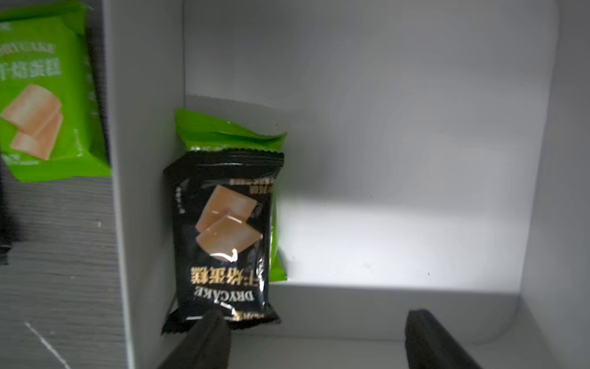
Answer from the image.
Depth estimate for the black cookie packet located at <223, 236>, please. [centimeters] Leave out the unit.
12
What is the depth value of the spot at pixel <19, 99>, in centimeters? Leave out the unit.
14
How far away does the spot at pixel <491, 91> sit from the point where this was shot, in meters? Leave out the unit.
0.14
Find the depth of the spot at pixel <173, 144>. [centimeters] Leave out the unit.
13
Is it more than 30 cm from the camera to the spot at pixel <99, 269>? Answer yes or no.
No.
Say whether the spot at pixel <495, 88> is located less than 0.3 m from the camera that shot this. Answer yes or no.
Yes.
